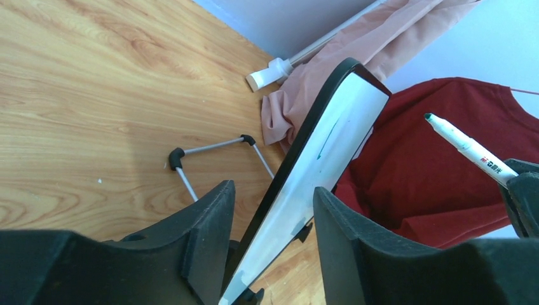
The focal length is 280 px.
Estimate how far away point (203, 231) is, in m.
0.086
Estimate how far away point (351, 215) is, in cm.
9.9
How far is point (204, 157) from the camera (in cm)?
31.2
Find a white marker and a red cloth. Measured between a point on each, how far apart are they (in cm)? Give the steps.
White marker: at (470, 149), depth ≈ 15.6 cm
Red cloth: at (412, 184), depth ≈ 60.6 cm
Offset in the image plane ≈ 20.6 cm
Depth offset = 60.6 − 15.6 = 45.0 cm
Straight-line distance = √(offset in the image plane² + depth offset²) = √(20.6² + 45.0²) = 49.5 cm
